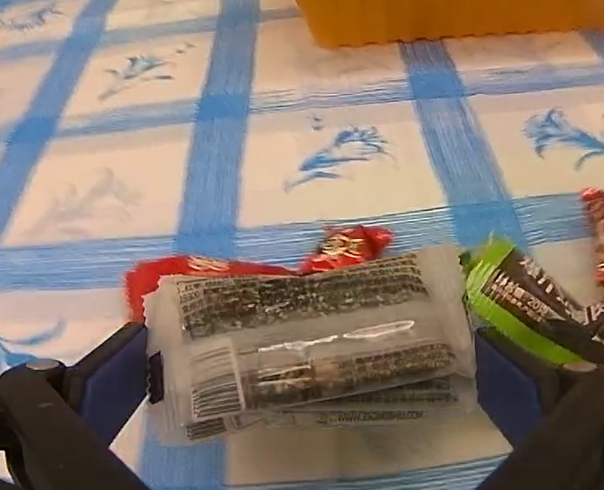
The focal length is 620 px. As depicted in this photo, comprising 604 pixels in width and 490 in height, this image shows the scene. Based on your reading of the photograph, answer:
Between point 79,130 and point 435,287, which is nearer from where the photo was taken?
point 435,287

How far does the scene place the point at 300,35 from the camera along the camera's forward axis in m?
0.37

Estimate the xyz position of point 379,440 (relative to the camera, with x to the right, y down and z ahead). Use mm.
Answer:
(23, 61, 183)

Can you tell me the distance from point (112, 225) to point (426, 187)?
0.455 feet

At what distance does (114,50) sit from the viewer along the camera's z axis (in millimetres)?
388

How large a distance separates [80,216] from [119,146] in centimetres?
5.2

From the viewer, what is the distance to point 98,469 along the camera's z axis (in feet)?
0.23

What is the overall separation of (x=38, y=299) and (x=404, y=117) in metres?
0.19

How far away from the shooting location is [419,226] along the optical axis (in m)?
0.25

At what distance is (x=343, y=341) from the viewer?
14.0 centimetres

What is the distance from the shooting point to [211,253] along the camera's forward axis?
24.9 centimetres

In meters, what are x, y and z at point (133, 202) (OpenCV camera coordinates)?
(-0.077, -0.019, 0.276)

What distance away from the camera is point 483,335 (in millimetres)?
132

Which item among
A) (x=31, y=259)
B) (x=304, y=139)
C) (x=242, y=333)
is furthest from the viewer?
(x=304, y=139)

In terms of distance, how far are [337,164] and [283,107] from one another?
58 millimetres

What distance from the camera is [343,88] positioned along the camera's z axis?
32.3 centimetres

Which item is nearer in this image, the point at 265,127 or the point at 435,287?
the point at 435,287

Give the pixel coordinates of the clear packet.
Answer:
[313,345]
